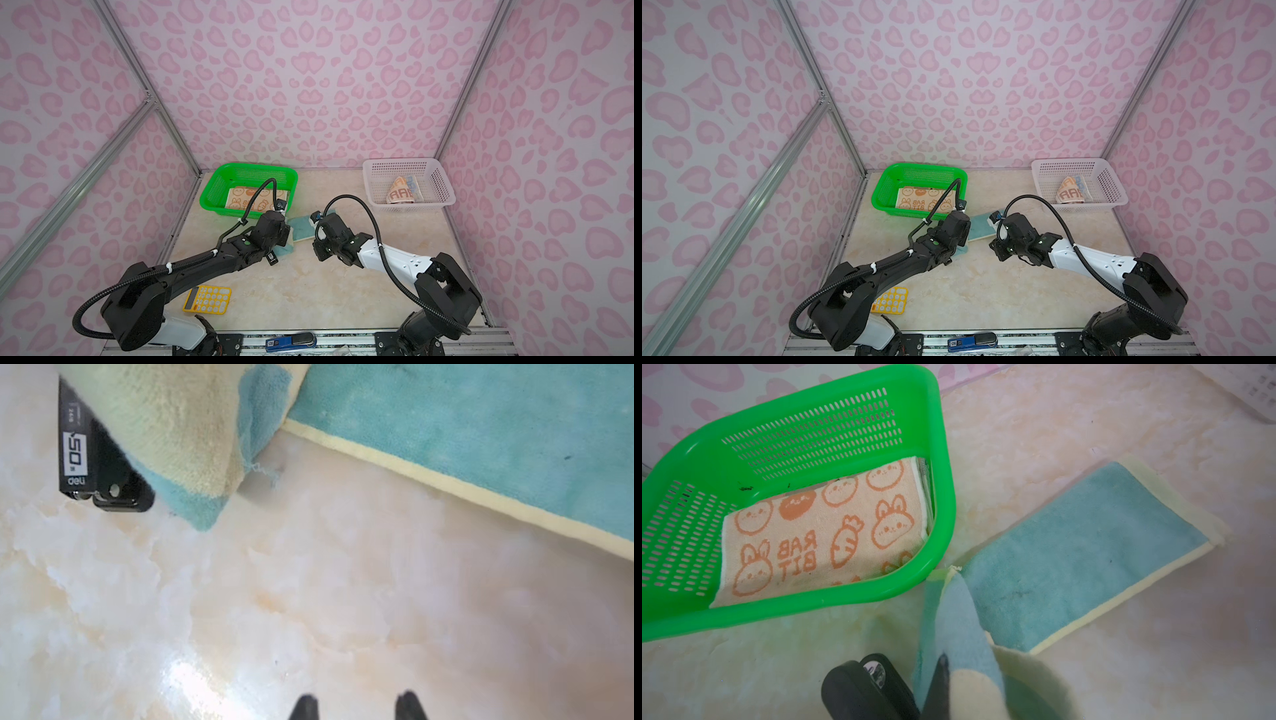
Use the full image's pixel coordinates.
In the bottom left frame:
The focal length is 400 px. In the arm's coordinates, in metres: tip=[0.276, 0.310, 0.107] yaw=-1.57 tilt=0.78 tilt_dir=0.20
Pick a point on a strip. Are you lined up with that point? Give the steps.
Strip: pixel (559, 407)
Spot straight below the gripper: (389, 669)
Offset right in the image ≈ 0.082 m
Offset up in the image ≈ 0.107 m
Image right, in the arm's axes = (cos(yaw), sin(yaw)) = (cos(-1.57), sin(-1.57)) = (0.001, -1.000)
Image up, in the arm's axes = (-sin(yaw), cos(yaw)) = (1.000, 0.001)
Move = offset right × image right + offset up × image up = 0.082 × (0.001, -1.000) + 0.107 × (1.000, 0.001) = (0.107, -0.082) m
Goal = tip + move = (0.276, 0.310) + (0.107, -0.082) = (0.383, 0.228) m
Distance to move = √(0.107² + (-0.082)²) = 0.135 m
Lined up (within 0.02 m)? 0.135 ≥ 0.02, so no
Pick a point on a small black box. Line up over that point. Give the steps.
Small black box: pixel (93, 457)
Spot straight below the gripper: (389, 669)
Offset right in the image ≈ -0.134 m
Offset up in the image ≈ 0.091 m
Image right, in the arm's axes = (cos(yaw), sin(yaw)) = (cos(-1.57), sin(-1.57)) = (0.001, -1.000)
Image up, in the arm's axes = (-sin(yaw), cos(yaw)) = (1.000, 0.001)
Move = offset right × image right + offset up × image up = -0.134 × (0.001, -1.000) + 0.091 × (1.000, 0.001) = (0.091, 0.134) m
Goal = tip + move = (0.276, 0.310) + (0.091, 0.134) = (0.367, 0.444) m
Distance to move = √(0.091² + 0.134²) = 0.162 m
Already lined up (within 0.02 m)? 0.162 ≥ 0.02, so no
